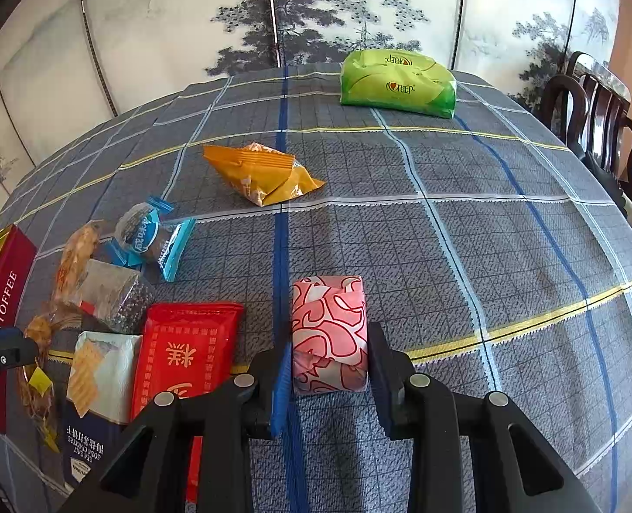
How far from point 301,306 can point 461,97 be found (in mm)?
399

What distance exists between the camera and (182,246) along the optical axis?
148mm

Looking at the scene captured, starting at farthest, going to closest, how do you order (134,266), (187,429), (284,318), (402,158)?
(402,158), (134,266), (284,318), (187,429)

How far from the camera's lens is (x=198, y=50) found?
1.491 feet

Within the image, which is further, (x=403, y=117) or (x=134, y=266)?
(x=403, y=117)

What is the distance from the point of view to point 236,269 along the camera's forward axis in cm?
15.5

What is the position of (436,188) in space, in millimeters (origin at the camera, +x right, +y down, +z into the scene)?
(92, -53, 187)

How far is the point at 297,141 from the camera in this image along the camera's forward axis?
23.3cm

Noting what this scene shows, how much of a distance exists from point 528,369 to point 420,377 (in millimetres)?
92

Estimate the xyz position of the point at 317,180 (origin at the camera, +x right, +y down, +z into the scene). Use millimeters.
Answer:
(1, -57, 194)

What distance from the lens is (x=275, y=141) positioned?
23.6cm

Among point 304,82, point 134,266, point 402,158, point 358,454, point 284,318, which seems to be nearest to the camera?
point 358,454

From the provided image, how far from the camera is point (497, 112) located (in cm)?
28.9

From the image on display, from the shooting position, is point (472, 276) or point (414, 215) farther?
point (414, 215)

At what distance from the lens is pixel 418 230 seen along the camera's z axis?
16.4 cm

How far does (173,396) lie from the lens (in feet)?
0.213

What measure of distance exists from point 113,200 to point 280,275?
0.695ft

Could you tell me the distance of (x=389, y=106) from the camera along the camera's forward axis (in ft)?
0.866

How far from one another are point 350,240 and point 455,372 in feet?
0.317

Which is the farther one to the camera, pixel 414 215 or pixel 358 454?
pixel 414 215

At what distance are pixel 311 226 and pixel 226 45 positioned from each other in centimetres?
59.2

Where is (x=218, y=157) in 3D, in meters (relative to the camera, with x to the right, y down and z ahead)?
(-0.067, -0.068, 0.167)

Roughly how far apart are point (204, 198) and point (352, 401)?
0.577 feet
